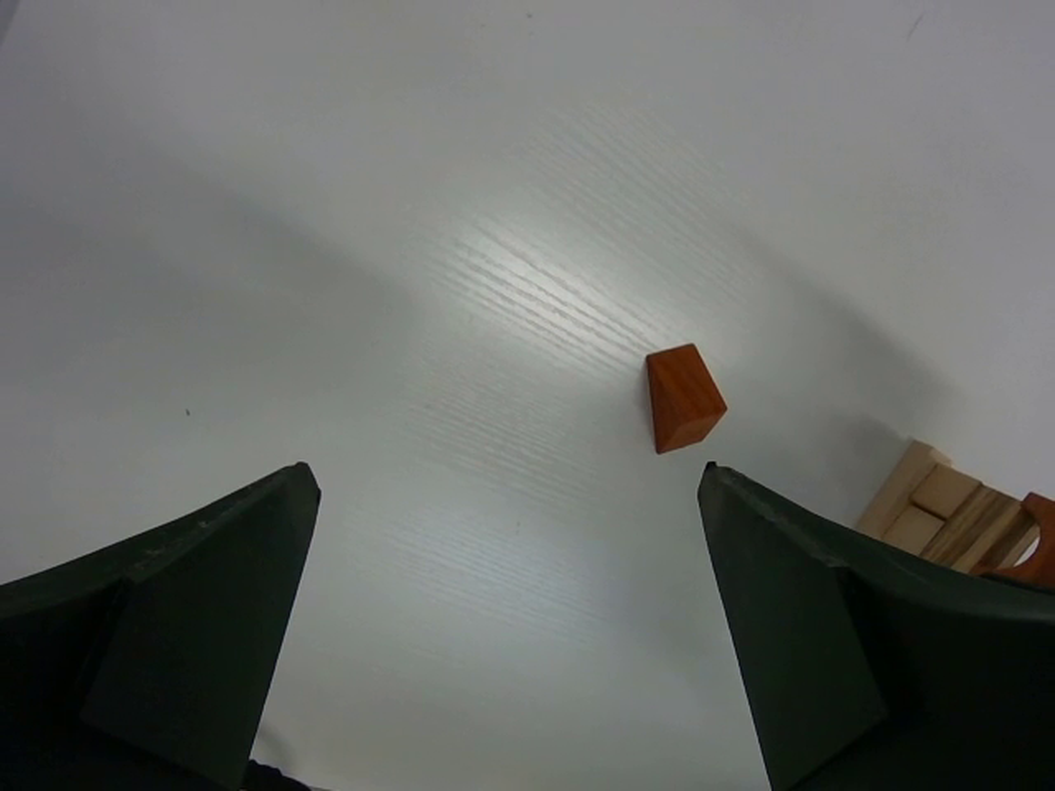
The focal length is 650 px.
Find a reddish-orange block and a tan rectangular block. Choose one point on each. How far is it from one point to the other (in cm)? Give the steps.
Reddish-orange block: at (689, 407), depth ≈ 33.3 cm
Tan rectangular block: at (914, 528), depth ≈ 40.3 cm
Difference across the image ≈ 17.6 cm
Depth difference = 40.3 - 33.3 = 7.0 cm
Distance = √(difference across the image² + depth difference²) = √(17.6² + 7.0²) = 18.9 cm
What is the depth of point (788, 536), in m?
0.097
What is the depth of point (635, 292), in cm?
32.9
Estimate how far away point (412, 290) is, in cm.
29.5
